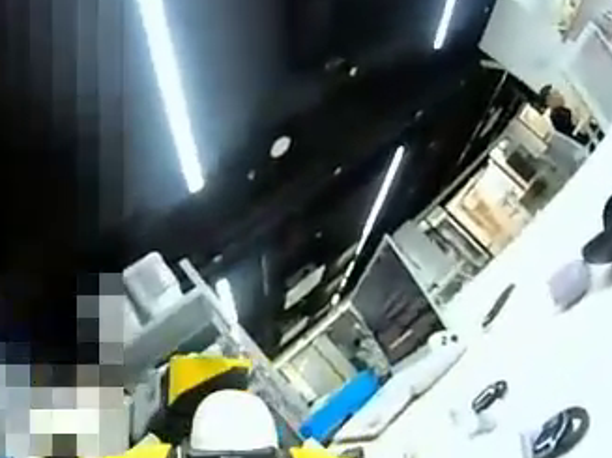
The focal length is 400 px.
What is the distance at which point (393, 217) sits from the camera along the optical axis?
560.5cm

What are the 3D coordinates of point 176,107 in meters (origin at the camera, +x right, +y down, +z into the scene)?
(-0.754, -0.750, 2.223)

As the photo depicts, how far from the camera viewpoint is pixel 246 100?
9.367ft

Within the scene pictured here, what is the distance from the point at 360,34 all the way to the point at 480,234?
3180 mm

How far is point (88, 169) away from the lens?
2283 mm

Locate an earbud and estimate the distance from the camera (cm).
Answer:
[233,427], 10.0 cm

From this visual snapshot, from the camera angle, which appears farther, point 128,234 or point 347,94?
point 347,94

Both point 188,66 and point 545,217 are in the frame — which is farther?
point 188,66

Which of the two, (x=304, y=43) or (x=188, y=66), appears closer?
(x=188, y=66)

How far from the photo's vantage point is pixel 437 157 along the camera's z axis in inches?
211.97

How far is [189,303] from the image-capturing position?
2.437 m

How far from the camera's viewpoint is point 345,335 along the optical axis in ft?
16.895

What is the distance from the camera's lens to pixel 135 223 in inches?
116.32

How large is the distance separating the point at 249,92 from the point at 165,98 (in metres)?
0.857

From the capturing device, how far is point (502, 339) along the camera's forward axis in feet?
1.599

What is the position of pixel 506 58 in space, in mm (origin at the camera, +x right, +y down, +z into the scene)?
(2861, -2373, 4643)

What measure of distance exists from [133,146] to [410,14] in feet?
9.262

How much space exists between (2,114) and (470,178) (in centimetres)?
536.0
